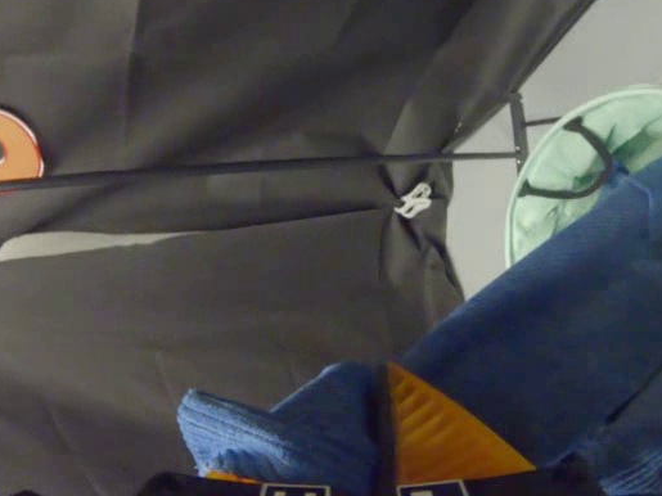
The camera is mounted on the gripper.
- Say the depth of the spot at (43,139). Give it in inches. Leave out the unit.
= 22.5
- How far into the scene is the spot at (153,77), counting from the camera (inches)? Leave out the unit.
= 23.2
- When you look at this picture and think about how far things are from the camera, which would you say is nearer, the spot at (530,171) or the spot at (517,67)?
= spot at (530,171)
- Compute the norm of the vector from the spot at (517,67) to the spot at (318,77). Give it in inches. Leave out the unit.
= 20.4
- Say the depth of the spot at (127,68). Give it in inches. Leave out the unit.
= 21.2
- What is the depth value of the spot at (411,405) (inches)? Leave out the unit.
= 4.7
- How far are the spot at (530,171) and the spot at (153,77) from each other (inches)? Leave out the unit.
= 23.8
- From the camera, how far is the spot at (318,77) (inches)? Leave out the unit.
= 31.1
